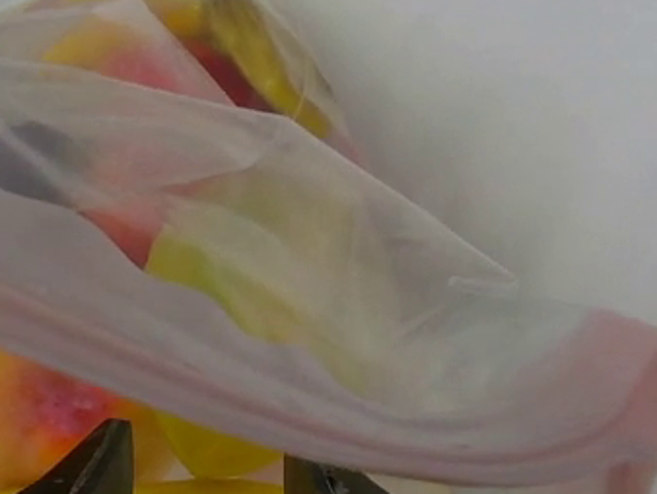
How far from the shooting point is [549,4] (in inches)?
11.41

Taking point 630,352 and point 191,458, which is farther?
point 630,352

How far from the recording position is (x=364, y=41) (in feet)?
1.006

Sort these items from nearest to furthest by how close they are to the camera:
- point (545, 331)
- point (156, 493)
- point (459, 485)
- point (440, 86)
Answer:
point (156, 493) < point (459, 485) < point (545, 331) < point (440, 86)

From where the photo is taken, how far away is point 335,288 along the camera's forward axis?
0.235 meters

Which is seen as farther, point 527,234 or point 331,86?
point 331,86

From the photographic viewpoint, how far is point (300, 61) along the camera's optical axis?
0.299m

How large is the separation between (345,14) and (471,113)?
6.9 centimetres

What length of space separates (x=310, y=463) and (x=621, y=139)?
0.626 feet

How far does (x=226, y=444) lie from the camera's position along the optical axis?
171 mm

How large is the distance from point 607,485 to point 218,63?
0.589 feet

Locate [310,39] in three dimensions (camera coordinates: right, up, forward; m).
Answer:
(-0.008, 0.082, 0.315)

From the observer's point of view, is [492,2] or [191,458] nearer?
[191,458]

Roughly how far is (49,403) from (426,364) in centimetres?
11.5

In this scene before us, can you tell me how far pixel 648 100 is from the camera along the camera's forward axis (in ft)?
0.878

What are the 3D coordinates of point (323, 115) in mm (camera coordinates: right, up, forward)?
(-3, 47, 285)

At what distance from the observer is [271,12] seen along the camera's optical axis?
312 millimetres

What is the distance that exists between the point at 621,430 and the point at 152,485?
0.140m

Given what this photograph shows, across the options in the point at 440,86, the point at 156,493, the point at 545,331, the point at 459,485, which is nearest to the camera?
the point at 156,493

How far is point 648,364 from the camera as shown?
23.7cm

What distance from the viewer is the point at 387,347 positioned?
0.237 metres

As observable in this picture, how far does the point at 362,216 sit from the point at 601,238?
0.076 meters

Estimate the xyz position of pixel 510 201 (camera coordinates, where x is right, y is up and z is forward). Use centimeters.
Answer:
(6.0, 1.5, 26.9)
